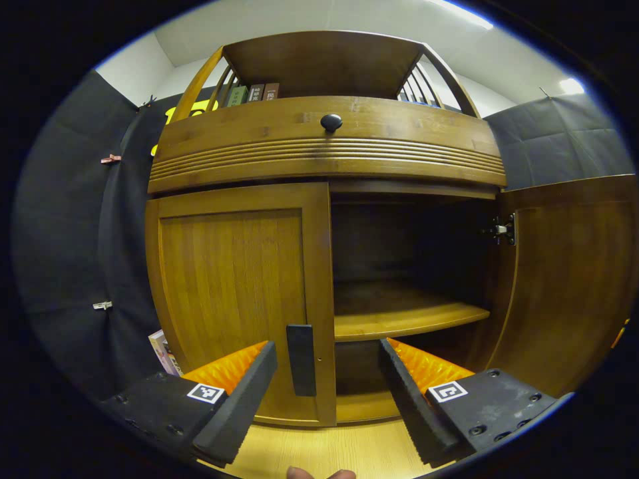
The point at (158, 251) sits 25.2cm from the camera.
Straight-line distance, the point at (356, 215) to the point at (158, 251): 49.4cm.
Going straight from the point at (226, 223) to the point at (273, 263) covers 8.6cm.
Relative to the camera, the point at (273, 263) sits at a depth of 26.0cm.
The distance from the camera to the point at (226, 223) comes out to 25.7cm.
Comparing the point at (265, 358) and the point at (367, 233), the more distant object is the point at (367, 233).
